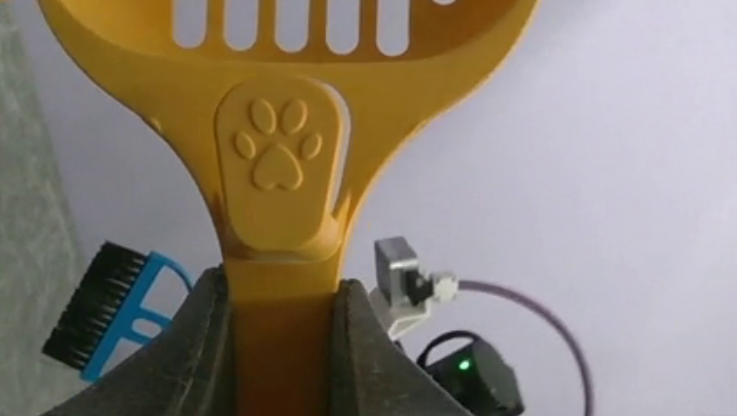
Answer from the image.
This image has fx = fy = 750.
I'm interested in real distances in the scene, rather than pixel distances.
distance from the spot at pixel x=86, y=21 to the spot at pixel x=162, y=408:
75 millimetres
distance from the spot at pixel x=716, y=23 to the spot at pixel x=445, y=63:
897 millimetres
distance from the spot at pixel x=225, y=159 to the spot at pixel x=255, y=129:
6 millimetres
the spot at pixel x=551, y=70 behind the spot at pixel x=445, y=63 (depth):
777 millimetres
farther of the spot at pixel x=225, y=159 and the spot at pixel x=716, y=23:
the spot at pixel x=716, y=23
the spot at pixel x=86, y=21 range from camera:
127 millimetres
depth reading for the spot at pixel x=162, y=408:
81 millimetres
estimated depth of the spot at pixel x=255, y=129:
115 millimetres
